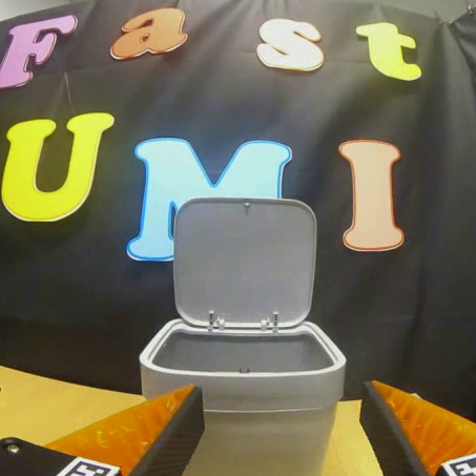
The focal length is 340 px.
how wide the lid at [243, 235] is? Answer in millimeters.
192 millimeters
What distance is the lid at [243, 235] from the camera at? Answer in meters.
0.440 meters
